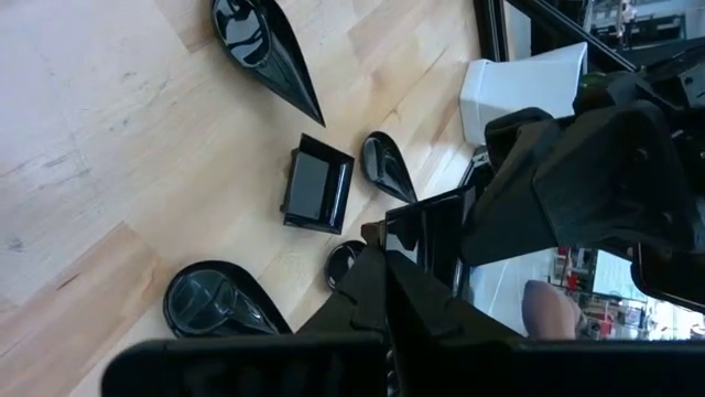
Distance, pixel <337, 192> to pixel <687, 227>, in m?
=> roughly 0.202 meters
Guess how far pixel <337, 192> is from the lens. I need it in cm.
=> roughly 27.6 centimeters
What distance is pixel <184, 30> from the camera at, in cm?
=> roughly 18.3 centimeters
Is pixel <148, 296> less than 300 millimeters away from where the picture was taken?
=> yes
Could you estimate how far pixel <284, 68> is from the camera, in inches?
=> roughly 8.6 inches
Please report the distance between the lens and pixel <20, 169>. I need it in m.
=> roughly 0.137 meters
